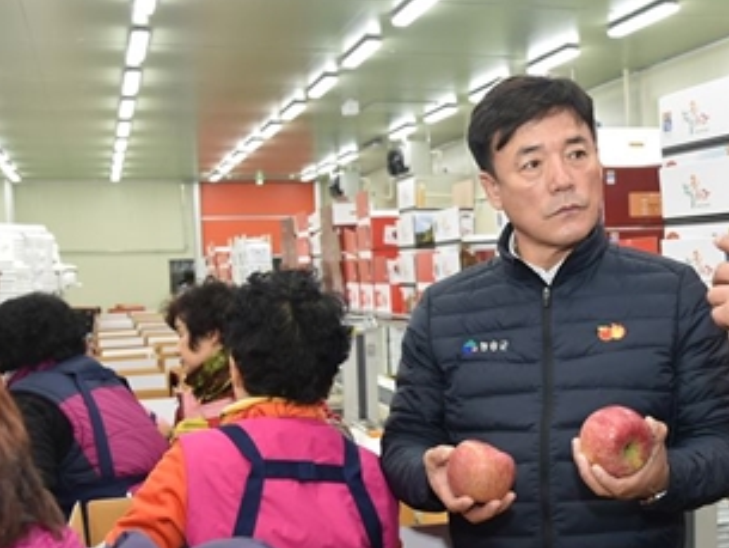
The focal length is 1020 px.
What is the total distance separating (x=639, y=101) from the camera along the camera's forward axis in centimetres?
1639

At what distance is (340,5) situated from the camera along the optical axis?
39.5 ft

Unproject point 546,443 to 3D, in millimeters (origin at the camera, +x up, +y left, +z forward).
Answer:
(-338, -361, 1998)

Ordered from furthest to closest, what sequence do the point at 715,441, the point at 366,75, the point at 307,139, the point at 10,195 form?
1. the point at 10,195
2. the point at 307,139
3. the point at 366,75
4. the point at 715,441

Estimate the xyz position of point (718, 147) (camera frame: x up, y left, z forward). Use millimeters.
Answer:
(678, -1868, 5267)

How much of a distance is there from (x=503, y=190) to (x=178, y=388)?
3.88 metres

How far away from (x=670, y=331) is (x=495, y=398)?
0.39m

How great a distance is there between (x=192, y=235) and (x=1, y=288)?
22.8 metres

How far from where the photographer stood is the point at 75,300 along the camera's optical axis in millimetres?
30747

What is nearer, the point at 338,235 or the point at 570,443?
the point at 570,443

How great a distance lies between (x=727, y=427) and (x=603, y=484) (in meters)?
0.42

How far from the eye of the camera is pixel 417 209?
421 inches

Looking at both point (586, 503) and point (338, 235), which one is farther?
point (338, 235)

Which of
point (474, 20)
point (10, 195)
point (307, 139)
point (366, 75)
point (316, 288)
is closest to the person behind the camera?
point (316, 288)

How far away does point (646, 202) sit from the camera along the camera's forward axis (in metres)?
7.60

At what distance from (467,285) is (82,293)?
29.1m

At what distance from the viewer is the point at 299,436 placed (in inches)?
86.9

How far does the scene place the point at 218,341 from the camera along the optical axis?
4.44 meters

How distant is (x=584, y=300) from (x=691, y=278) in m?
0.25

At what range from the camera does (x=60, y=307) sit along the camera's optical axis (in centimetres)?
387

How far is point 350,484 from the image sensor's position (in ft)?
7.23

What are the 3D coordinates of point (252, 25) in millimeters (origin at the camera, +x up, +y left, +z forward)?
(2941, 1279, 12837)

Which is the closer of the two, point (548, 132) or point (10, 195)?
point (548, 132)
